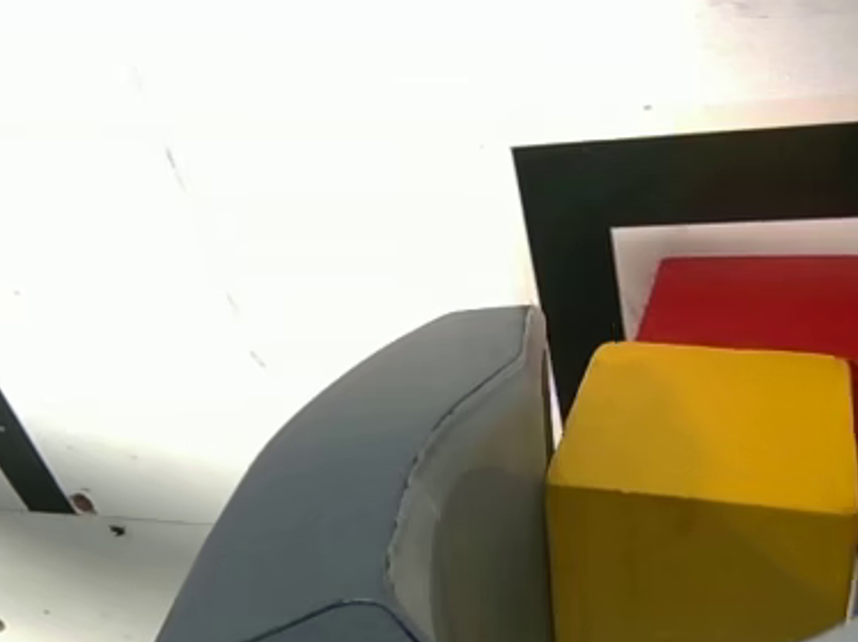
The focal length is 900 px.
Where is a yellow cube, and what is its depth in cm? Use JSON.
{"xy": [703, 478], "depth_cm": 11.3}
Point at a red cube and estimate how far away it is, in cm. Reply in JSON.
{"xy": [753, 303], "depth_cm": 16.3}
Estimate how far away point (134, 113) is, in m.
0.20
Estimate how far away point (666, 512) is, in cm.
11.2
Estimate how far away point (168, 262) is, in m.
0.22
